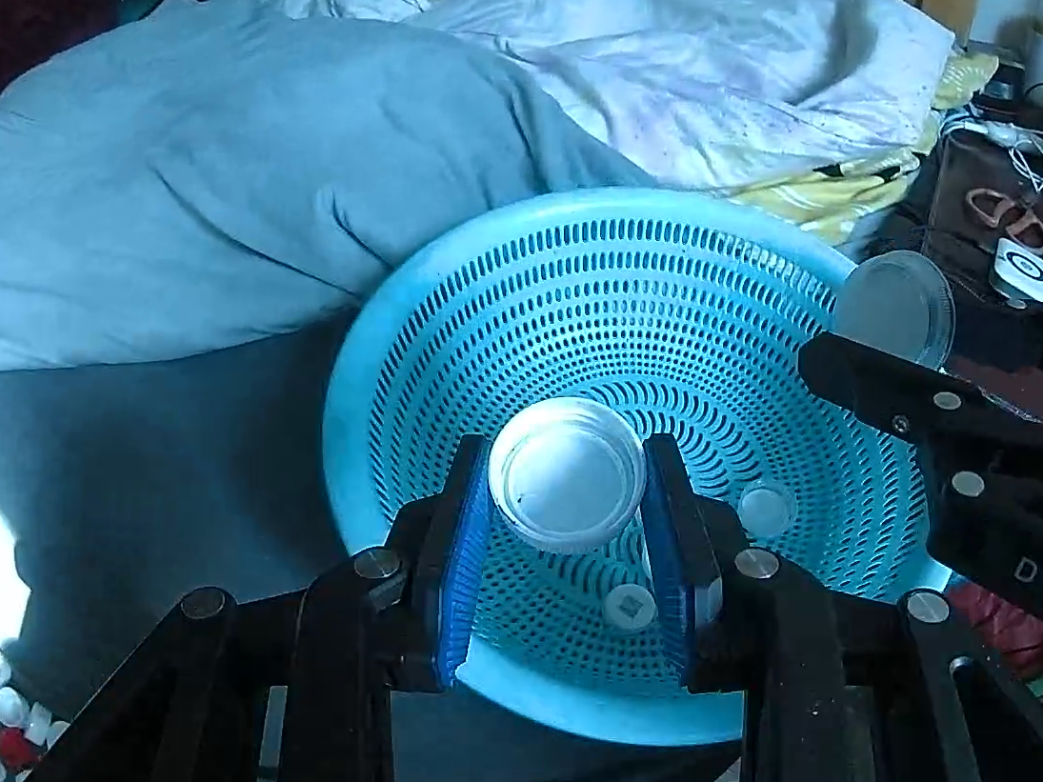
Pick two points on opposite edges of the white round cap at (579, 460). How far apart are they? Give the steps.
True size ≈ 3.2 cm
Endpoints: (513, 527), (623, 417)
Size in pixels = √((623 − 513)² + (527 − 417)²) = 156 px
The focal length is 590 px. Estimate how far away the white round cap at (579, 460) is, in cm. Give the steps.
Distance = focal length × true size ÷ size in pixels = 590 × 3.2 ÷ 156 = 12.1 cm
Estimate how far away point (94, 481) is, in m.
0.352
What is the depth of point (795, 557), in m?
0.330
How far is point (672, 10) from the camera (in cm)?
69.0
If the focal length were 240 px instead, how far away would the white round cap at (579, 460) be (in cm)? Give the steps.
Distance = focal length × true size ÷ size in pixels = 240 × 3.2 ÷ 156 = 4.9 cm
